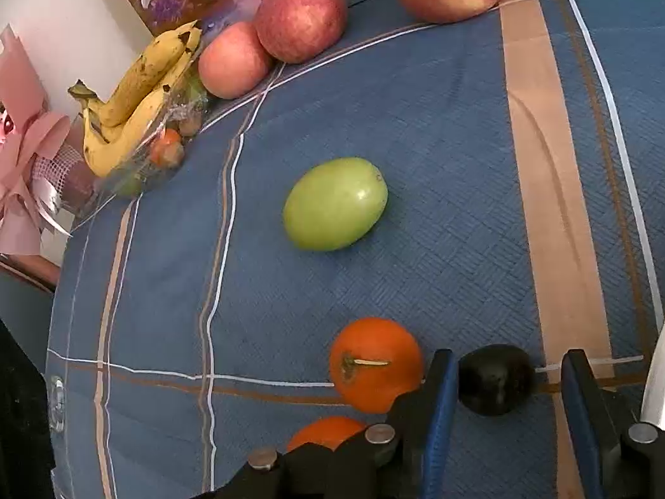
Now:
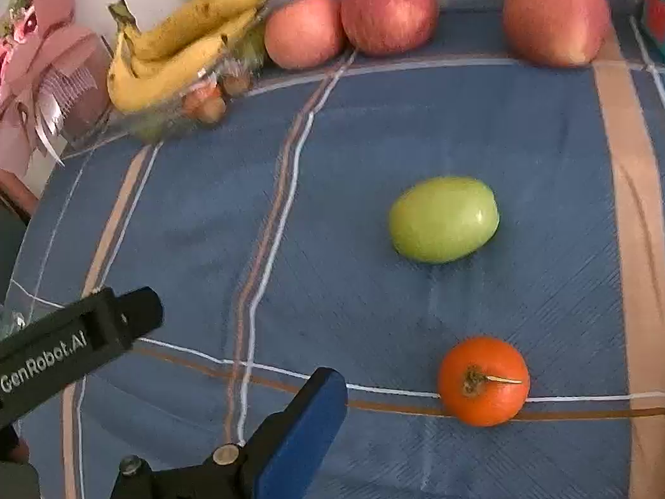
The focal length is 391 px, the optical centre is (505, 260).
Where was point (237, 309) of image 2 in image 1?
[199, 329]
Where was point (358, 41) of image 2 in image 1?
[276, 55]
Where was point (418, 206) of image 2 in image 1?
[297, 199]
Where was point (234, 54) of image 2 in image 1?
[177, 100]
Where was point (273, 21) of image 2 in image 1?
[202, 61]
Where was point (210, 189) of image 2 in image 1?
[175, 226]
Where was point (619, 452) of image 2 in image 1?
[539, 436]
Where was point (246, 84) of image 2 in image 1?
[197, 123]
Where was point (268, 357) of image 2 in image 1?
[223, 367]
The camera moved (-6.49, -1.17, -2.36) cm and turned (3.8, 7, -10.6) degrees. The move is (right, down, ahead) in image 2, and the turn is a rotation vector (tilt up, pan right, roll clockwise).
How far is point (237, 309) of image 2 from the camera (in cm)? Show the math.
Same point in image 1: (199, 329)
Lens distortion: too large to triangulate
Estimated depth: about 18.3 cm
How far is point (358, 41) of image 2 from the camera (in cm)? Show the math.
Same point in image 1: (276, 55)
Lens distortion: too large to triangulate
Estimated depth: about 25.1 cm
